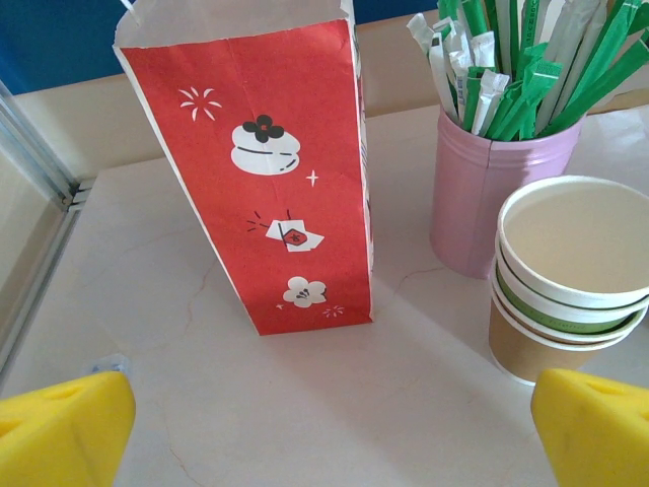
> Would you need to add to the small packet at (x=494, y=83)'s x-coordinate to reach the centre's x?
No
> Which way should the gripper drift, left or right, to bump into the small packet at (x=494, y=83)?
Right
